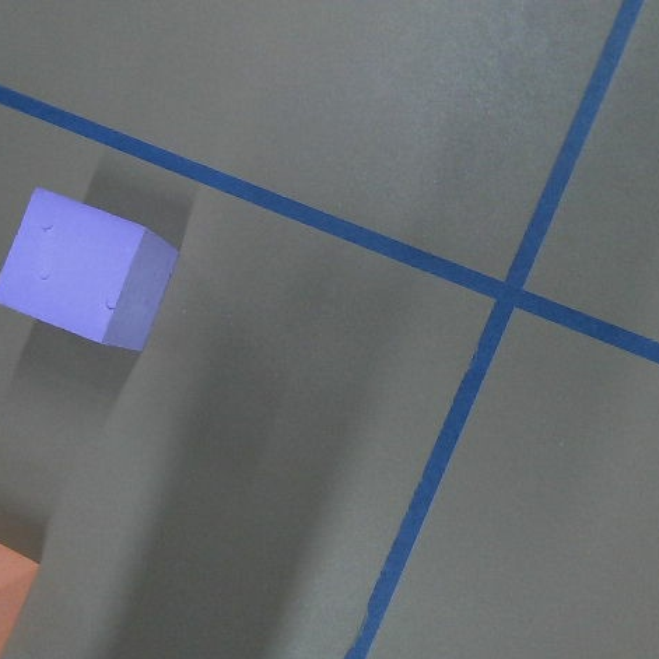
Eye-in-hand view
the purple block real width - 80 mm
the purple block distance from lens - 308 mm
